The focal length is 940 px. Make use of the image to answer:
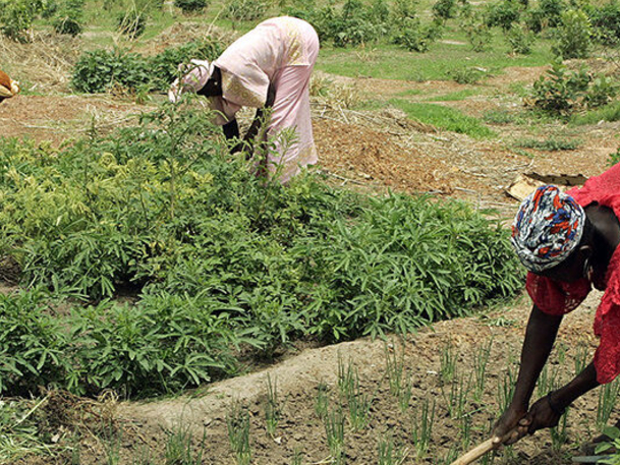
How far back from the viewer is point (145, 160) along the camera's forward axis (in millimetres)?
5359

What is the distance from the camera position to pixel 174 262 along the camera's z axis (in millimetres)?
4570

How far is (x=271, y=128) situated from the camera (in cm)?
591

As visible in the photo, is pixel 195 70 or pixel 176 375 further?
pixel 195 70

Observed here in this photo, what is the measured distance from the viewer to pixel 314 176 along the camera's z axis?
558 cm

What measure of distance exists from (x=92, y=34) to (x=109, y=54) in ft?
22.0

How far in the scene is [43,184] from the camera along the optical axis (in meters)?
4.91

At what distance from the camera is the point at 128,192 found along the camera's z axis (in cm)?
485

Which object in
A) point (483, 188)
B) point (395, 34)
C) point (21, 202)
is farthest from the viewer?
point (395, 34)

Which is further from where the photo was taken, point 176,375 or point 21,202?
point 21,202

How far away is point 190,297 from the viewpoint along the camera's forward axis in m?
4.32

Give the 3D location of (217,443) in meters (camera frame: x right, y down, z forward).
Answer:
(-0.37, 0.83, 3.69)

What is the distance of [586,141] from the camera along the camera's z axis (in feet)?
31.5

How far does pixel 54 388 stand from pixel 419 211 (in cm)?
224

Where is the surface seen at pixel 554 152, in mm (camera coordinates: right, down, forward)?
(2357, -775, 9136)

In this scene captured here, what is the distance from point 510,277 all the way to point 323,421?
152 cm

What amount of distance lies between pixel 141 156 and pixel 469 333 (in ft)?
7.51

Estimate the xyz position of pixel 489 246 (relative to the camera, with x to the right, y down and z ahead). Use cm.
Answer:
(94, 8, 496)

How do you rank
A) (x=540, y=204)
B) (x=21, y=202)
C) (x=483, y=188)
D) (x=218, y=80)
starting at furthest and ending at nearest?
(x=483, y=188) → (x=218, y=80) → (x=21, y=202) → (x=540, y=204)

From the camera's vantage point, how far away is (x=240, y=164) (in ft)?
17.5

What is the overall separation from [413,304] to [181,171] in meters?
1.41

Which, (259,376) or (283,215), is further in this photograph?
(283,215)

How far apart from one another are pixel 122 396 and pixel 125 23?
39.3 ft
